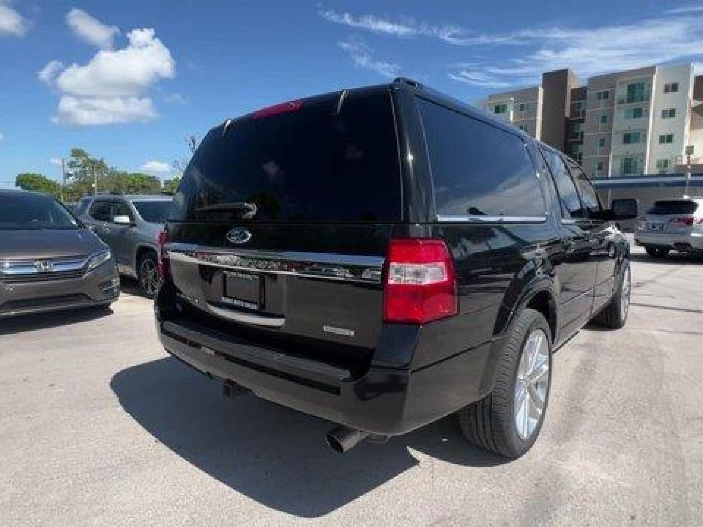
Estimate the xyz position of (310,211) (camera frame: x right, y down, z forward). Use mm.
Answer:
(-203, -255, 2439)

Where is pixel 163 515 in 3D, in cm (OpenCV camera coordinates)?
(-90, 121, 238)

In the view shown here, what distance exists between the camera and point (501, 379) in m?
2.70

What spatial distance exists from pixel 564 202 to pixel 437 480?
2.39 meters

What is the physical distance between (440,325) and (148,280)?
6.50 meters

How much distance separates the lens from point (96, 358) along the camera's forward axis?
469cm

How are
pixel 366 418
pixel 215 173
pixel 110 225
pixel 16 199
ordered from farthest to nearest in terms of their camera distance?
pixel 110 225 > pixel 16 199 > pixel 215 173 > pixel 366 418

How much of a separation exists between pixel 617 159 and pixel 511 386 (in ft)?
213

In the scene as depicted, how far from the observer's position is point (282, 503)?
2.51 metres

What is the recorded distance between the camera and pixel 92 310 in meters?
6.65

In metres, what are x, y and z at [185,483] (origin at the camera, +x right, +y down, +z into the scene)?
(-0.89, 1.17, 2.65)

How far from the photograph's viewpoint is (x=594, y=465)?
115 inches

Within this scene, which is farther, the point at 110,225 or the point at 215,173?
the point at 110,225

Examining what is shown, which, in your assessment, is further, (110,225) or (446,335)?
(110,225)

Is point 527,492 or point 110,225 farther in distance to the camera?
point 110,225

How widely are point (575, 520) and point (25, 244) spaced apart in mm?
5673

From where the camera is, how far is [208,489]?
260 cm

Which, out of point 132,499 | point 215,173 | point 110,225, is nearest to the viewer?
point 132,499

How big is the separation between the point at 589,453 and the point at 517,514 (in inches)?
33.9

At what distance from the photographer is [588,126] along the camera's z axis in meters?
61.3

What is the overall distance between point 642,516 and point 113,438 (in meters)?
2.97

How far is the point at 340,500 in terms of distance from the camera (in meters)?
2.54

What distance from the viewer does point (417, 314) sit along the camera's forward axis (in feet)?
6.88
